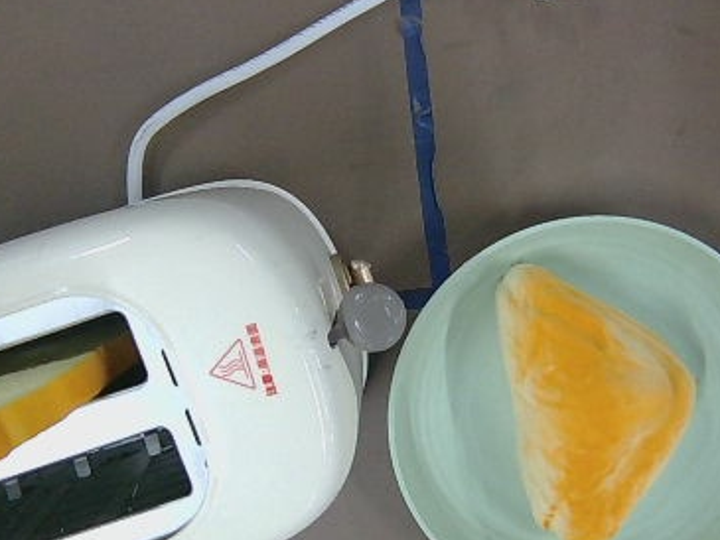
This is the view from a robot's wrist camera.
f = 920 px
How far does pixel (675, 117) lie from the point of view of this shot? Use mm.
Around 436 mm.
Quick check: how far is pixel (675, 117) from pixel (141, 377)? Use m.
It's about 0.276 m.
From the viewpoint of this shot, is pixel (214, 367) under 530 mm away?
yes
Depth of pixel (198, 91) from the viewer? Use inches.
The camera is 17.1 in from pixel (198, 91).
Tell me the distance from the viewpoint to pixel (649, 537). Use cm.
44.9 cm from the camera.
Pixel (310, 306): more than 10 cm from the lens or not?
yes
